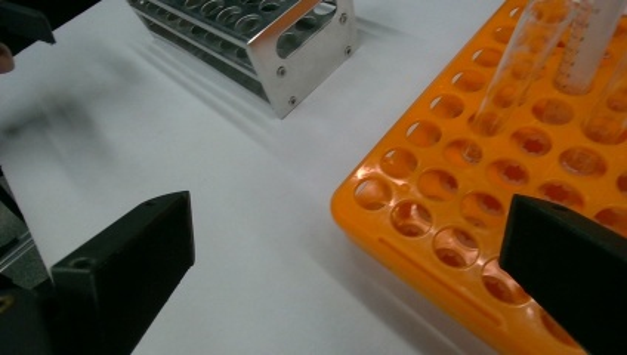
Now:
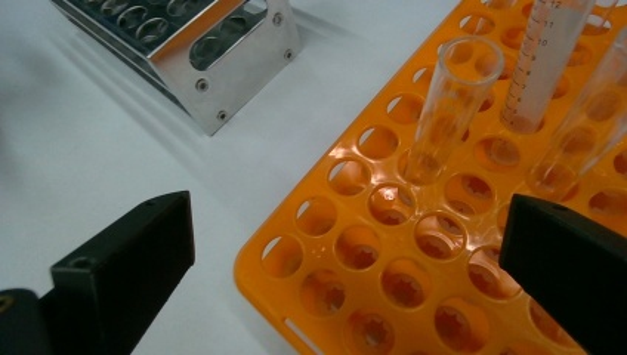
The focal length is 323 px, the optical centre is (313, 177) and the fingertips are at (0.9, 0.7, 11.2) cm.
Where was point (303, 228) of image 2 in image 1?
[388, 172]
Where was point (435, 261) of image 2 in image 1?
[507, 192]
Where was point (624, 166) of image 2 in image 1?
out of view
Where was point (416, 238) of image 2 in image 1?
[487, 177]
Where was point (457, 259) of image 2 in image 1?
[526, 190]
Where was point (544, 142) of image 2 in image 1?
[594, 101]
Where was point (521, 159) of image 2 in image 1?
[574, 115]
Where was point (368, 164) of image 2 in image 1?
[439, 124]
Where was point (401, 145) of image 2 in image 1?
[467, 108]
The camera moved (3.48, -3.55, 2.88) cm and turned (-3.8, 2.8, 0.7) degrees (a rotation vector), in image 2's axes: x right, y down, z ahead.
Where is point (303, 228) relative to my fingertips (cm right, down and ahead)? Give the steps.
Match in image 1: (388, 172)
Lens distortion: small
Without the rotation = (388, 172) rotated by (3.8, -2.8, -0.7) degrees = (372, 150)
Parallax in y = 150 - 228 = -78 px
Pixels from centre = 150 - 177 = -27 px
Depth = (focal length · move down - pixels from centre · move ahead) / parallax = (323 · (-3.55) - (-27) · 2.88) / (-78) = (-1146.65 - (-77.76)) / (-78) = -1068.89 / (-78) = 13.7 cm
Right of the camera = (x - centre x) · depth / focal length = (303 - 313) · 13.7 / 323 = -0.4 cm
Down from the camera = (y - centre y) · depth / focal length = (228 - 177) · 13.7 / 323 = 2.2 cm
Offset = (right, down, depth) - fingertips = (-0.4, 2.2, 13.7) - (0.9, 0.7, 11.2) = (-1.3, 1.5, 2.5) cm
Is that point where the fingertips would close? no
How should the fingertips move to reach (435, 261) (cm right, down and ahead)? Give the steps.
Match in image 1: (507, 192)
Lens distortion: small
Without the rotation = (507, 192) rotated by (3.8, -2.8, -0.7) degrees = (486, 168)
Parallax in y = 168 - 261 = -93 px
Pixels from centre = 168 - 177 = -9 px
Depth = (focal length · move down - pixels from centre · move ahead) / parallax = (323 · (-3.55) - (-9) · 2.88) / (-93) = (-1146.65 - (-25.92)) / (-93) = -1120.73 / (-93) = 12.1 cm
Right of the camera = (x - centre x) · depth / focal length = (435 - 313) · 12.1 / 323 = 4.6 cm
Down from the camera = (y - centre y) · depth / focal length = (261 - 177) · 12.1 / 323 = 3.1 cm
Offset = (right, down, depth) - fingertips = (4.6, 3.1, 12.1) - (0.9, 0.7, 11.2) = (3.7, 2.4, 0.9) cm
Is that point where the fingertips would close? no
